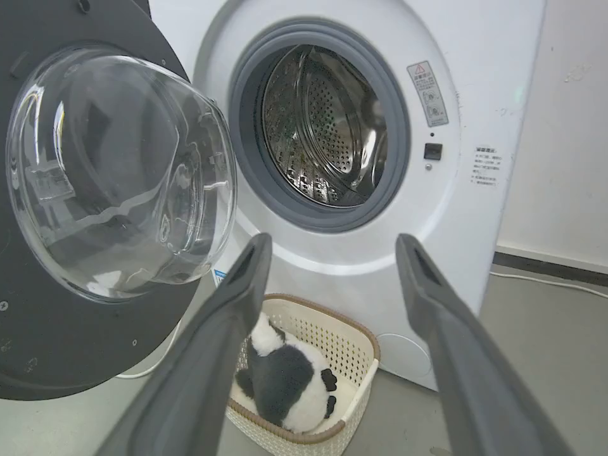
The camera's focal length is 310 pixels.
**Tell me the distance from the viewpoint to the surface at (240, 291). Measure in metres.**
0.09 m

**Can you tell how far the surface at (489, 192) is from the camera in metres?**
0.37 m

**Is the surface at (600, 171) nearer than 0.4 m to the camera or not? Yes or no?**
no

